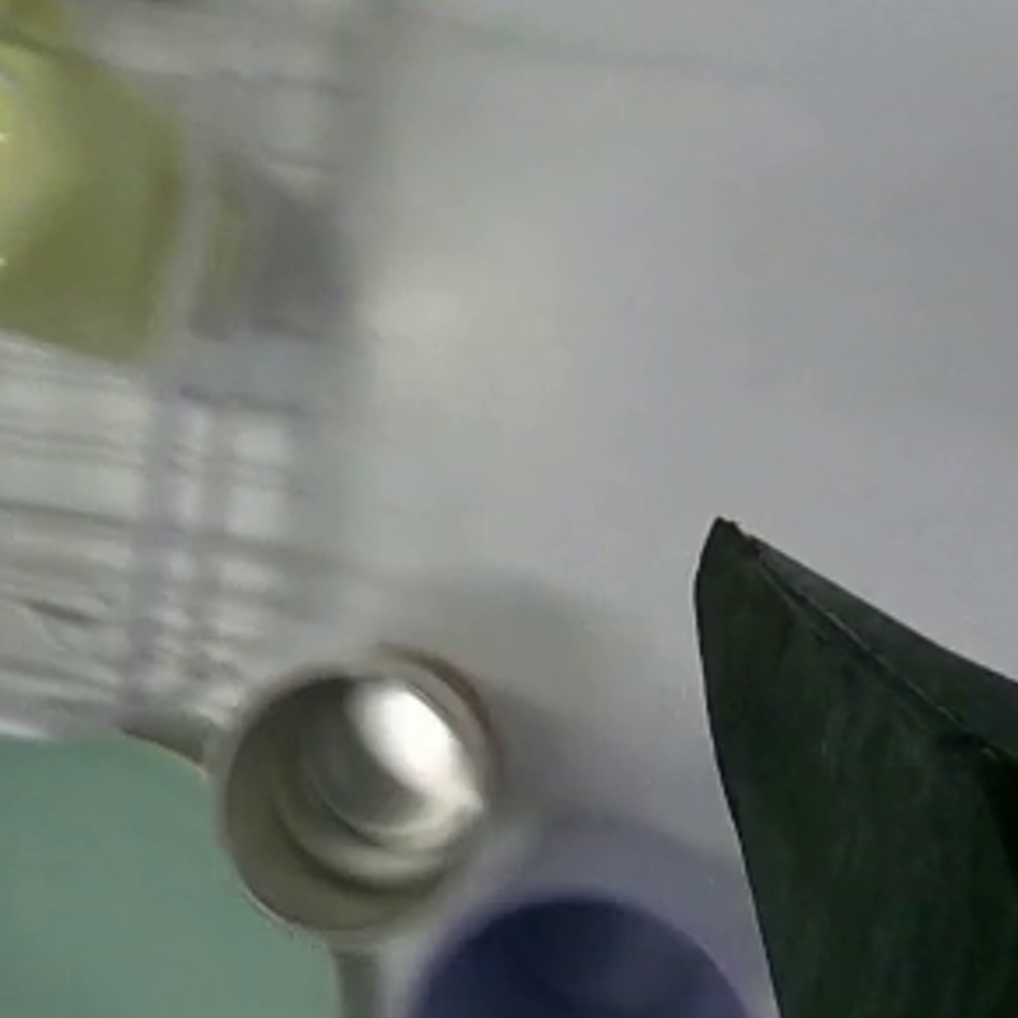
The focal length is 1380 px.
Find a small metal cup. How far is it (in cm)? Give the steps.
Pixel: (358, 781)
Opposite edges: (228, 855), (492, 735)
Apparent size = √((492 - 228)² + (855 - 735)²) = 290 px
True size ≈ 8.4 cm
Depth = focal length × true size / apparent size = 1380 × 8.4 / 290 = 40.0 cm
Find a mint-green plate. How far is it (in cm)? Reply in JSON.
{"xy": [54, 872], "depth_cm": 47.1}
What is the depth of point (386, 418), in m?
0.465
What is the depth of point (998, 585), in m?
0.418
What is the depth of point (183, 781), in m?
0.451
